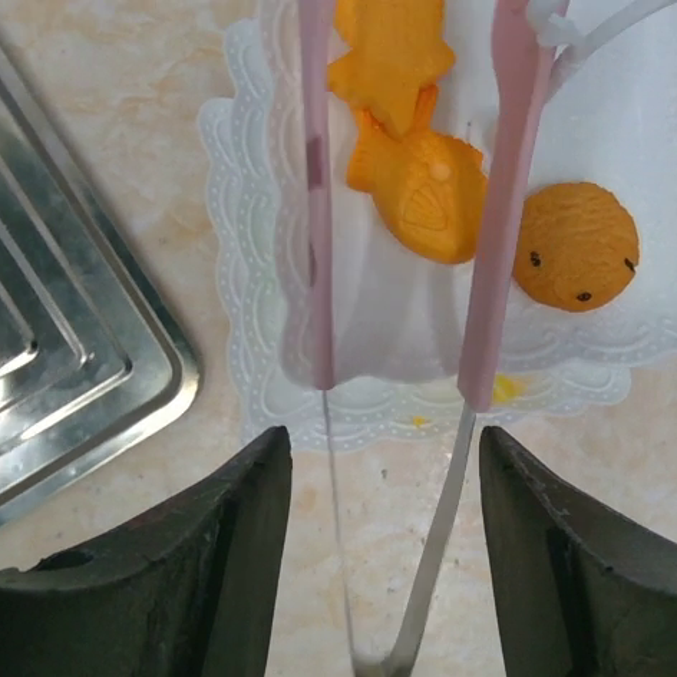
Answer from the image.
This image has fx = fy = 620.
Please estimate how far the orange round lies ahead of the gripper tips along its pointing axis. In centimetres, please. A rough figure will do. 7
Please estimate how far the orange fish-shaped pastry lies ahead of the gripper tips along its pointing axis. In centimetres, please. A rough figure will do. 7
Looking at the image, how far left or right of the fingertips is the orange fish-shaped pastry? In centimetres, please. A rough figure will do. right by 1
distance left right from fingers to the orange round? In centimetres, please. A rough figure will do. right by 6
